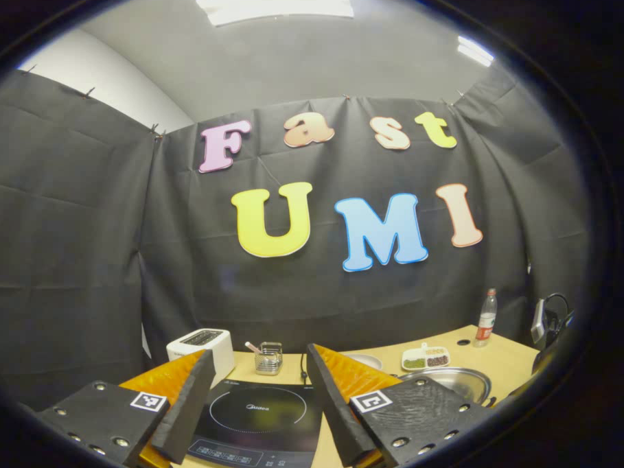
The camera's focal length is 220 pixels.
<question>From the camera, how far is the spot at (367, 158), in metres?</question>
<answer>0.945</answer>
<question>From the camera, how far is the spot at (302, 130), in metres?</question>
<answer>0.999</answer>
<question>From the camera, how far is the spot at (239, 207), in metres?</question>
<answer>0.896</answer>
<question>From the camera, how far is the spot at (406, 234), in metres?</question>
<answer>0.864</answer>
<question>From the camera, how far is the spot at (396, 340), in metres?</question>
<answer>0.769</answer>
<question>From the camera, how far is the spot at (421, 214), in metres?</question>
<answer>0.878</answer>
